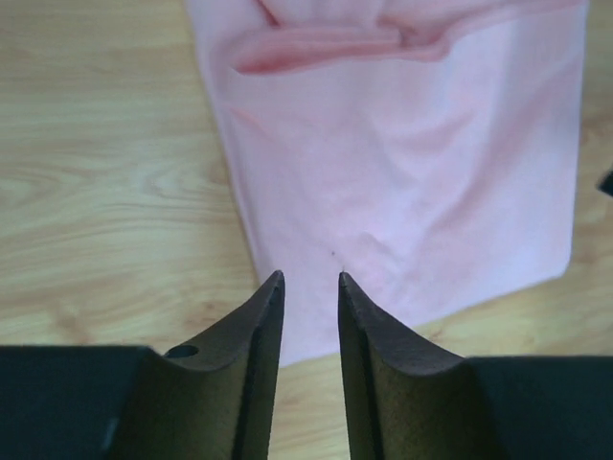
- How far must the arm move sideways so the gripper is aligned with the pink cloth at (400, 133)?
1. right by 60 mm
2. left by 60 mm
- 1
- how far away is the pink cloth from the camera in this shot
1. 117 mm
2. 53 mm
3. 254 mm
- 3
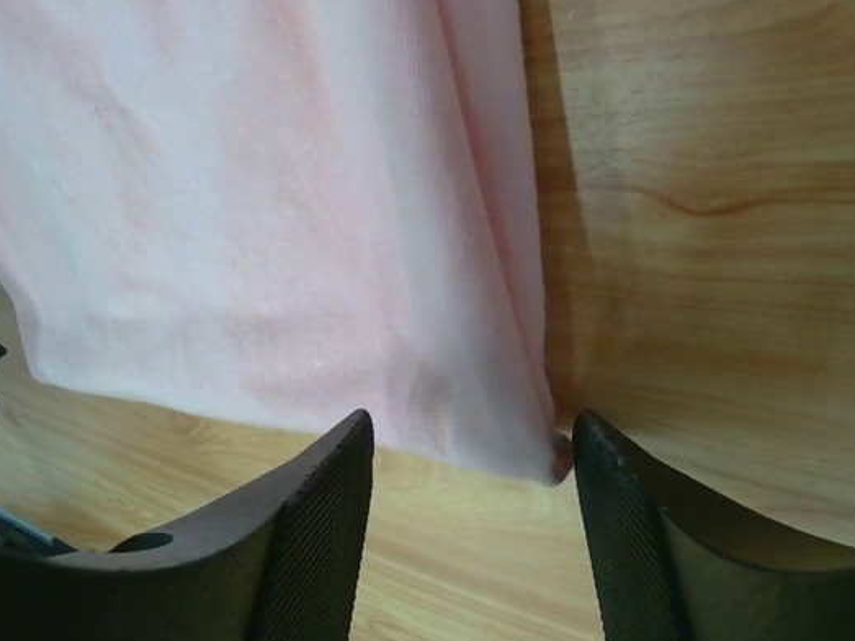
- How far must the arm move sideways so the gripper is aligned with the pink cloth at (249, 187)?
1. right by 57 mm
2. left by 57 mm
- 2
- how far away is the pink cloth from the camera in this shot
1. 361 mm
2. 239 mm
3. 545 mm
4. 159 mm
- 4
